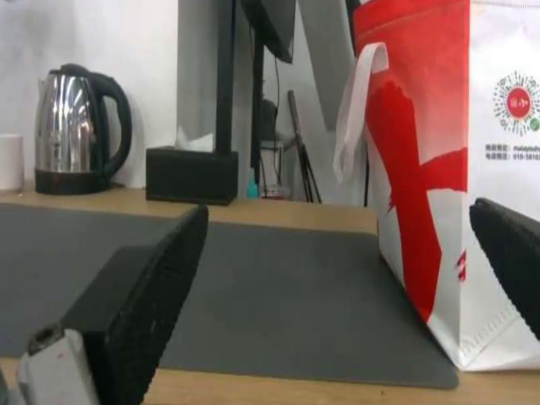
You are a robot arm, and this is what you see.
> How long is the black tissue box in actual size, in centimeters? Just the number.
21.8
> Tell me which of the bag @ (488,88) and the black tissue box is more distant from the lens.
black tissue box
